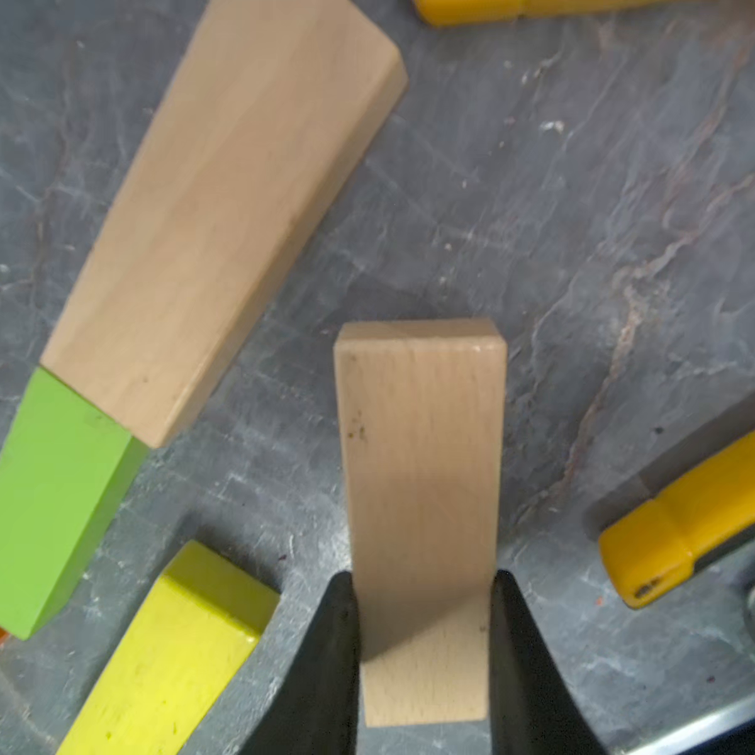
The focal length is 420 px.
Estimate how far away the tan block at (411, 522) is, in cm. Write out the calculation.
Real size ≈ 2.9 cm
Opposite edges: (348, 526), (498, 518)
Size in pixels = sqrt((498 - 348)^2 + (526 - 518)^2) = 150 px
Depth = focal length * real size / size in pixels = 420 * 2.9 / 150 = 8.1 cm
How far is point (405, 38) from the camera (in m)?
0.082
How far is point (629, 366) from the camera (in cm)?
9.5
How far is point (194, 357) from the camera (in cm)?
8.8
